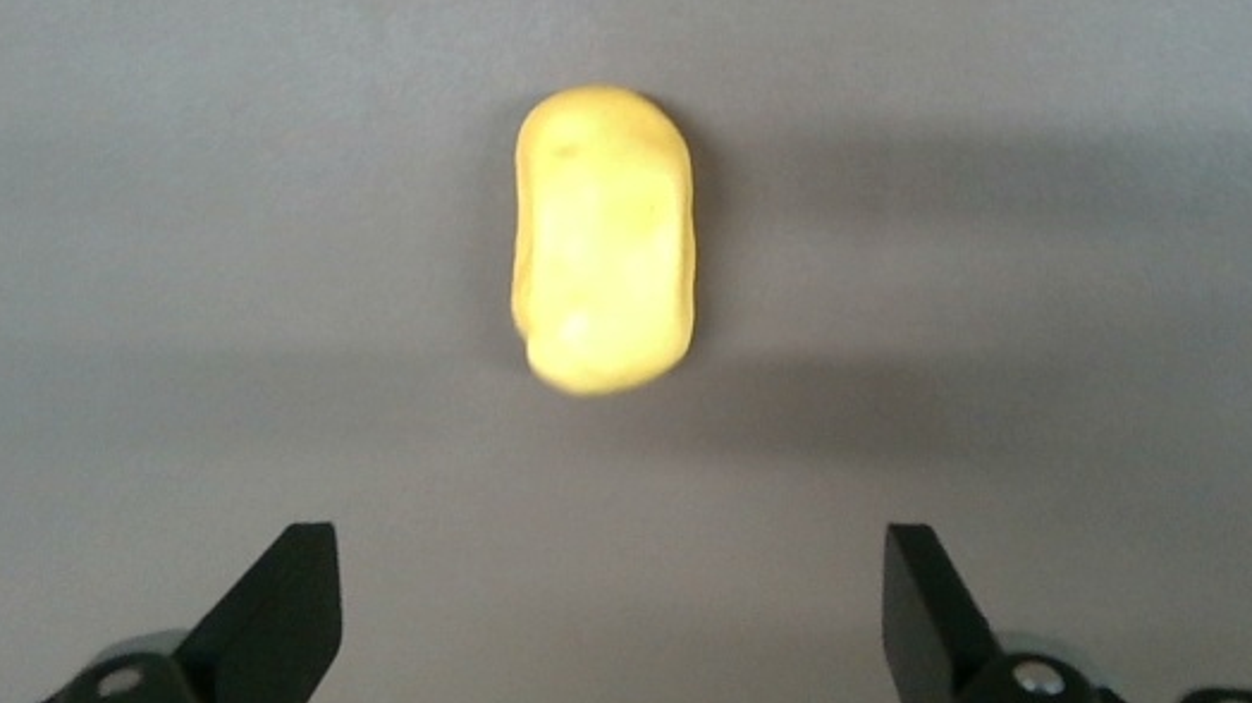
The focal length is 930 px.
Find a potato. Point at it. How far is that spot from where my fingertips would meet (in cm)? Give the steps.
Where the fingertips would meet: pixel (613, 585), depth ≈ 16.4 cm
Potato: pixel (603, 240), depth ≈ 25.6 cm
Forward = object depth − fingertip depth = 25.6 − 16.4 = 9.2 cm
Right of the fingertips ≈ -0.8 cm
Down from the fingertips ≈ -6.1 cm
Straight-line distance = √(forward² + right² + down²) = √(9.2² + (-0.8)² + (-6.1)²) = 11.1 cm
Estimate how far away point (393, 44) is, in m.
0.298
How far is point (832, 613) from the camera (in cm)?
31.6
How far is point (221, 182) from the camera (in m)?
0.305
